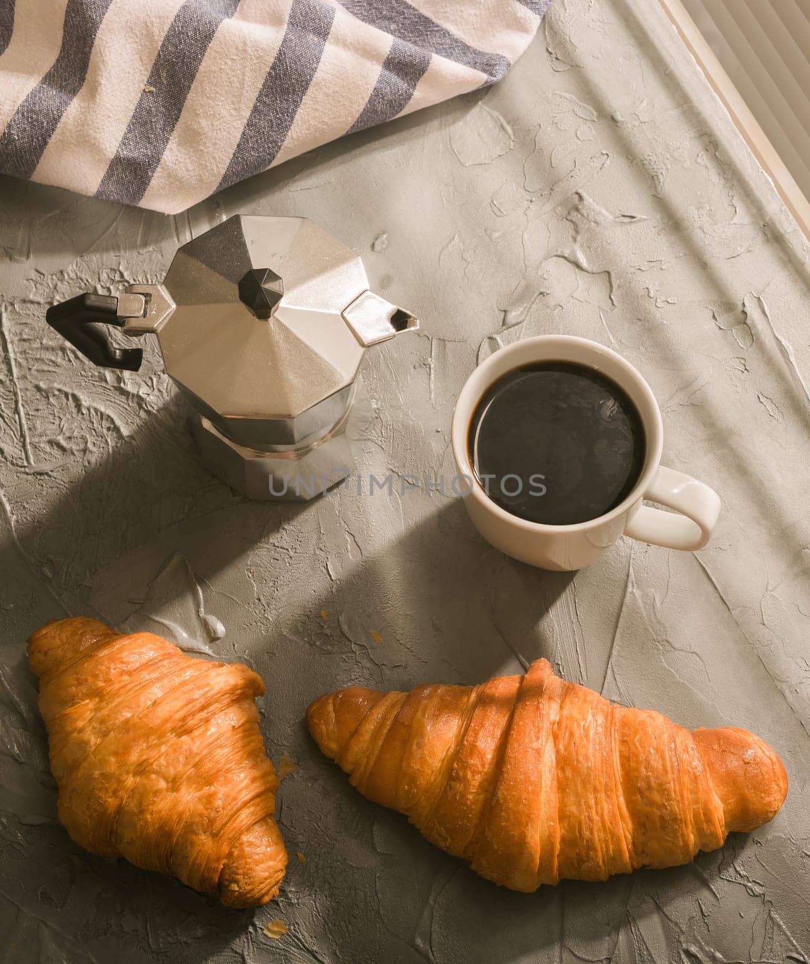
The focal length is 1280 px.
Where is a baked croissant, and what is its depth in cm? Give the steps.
Position in the image: (549, 775)
Endpoints: (314, 737), (776, 810)
Size in the image = sqrt((776 - 314)^2 + (810 - 737)^2) = 468 px
Actual size ≈ 16.7 cm
Distance = focal length * actual size / size in the image = 1280 * 16.7 / 468 = 45.7 cm
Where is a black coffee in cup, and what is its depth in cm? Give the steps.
Position in the image: (556, 443)
Endpoints: (469, 431), (644, 454)
Size in the image = sqrt((644 - 469)^2 + (454 - 431)^2) = 177 px
Actual size ≈ 6.2 cm
Distance = focal length * actual size / size in the image = 1280 * 6.2 / 177 = 44.8 cm
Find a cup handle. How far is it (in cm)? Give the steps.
Position in the image: (685, 515)
Endpoints: (624, 530), (718, 497)
Size in the image = sqrt((718 - 624)^2 + (530 - 497)^2) = 100 px
Actual size ≈ 3.4 cm
Distance = focal length * actual size / size in the image = 1280 * 3.4 / 100 = 43.5 cm
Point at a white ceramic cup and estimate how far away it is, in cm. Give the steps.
Position in the image: (619, 518)
Endpoints: (467, 381), (697, 549)
Size in the image = sqrt((697 - 467)^2 + (549 - 381)^2) = 285 px
Actual size ≈ 9.9 cm
Distance = focal length * actual size / size in the image = 1280 * 9.9 / 285 = 44.5 cm
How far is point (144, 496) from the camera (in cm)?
51.2
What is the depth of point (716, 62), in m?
0.563
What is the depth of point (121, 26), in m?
0.525
